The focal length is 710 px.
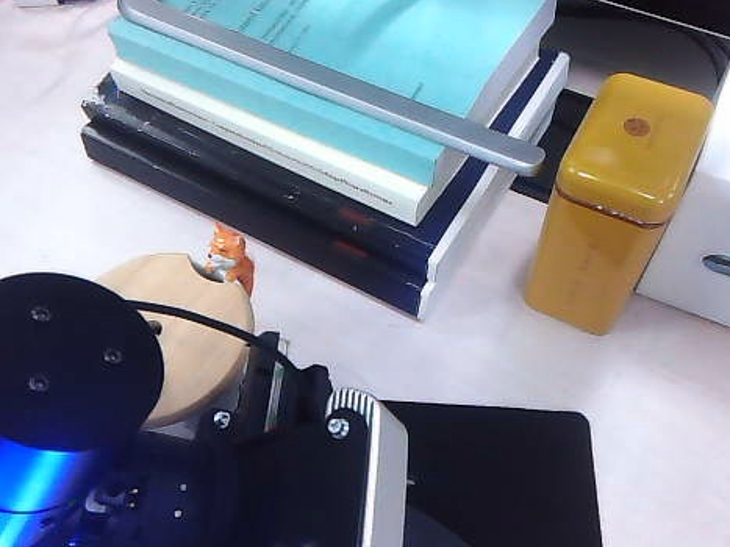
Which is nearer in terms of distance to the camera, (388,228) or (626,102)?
(626,102)

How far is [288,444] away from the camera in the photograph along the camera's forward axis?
26.2 cm

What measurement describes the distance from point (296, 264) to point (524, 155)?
176mm

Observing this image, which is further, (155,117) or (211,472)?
(155,117)

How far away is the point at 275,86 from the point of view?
45.6cm

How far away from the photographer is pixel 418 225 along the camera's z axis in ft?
1.48

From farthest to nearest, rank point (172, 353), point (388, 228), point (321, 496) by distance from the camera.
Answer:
point (388, 228) → point (172, 353) → point (321, 496)

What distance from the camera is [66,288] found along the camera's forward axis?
0.727ft

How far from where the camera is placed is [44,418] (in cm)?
19.7

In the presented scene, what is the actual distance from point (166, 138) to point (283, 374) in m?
0.26

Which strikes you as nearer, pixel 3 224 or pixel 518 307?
pixel 518 307

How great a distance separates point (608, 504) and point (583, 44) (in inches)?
15.06

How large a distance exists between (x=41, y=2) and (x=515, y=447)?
579 millimetres

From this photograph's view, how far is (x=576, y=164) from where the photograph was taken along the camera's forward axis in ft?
1.20

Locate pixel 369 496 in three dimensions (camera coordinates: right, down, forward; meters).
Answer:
(0.001, 0.071, 0.225)

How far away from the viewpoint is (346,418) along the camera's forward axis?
0.811 feet

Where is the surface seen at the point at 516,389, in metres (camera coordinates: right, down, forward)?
(0.094, 0.072, 0.440)

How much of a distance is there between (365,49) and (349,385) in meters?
0.22

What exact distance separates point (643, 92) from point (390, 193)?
15.2cm

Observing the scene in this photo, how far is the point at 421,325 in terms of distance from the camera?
46.7 centimetres

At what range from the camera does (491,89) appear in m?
0.46

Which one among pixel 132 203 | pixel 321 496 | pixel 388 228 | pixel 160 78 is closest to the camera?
pixel 321 496

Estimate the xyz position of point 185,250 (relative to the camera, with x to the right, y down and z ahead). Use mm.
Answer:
(-128, -16, 507)
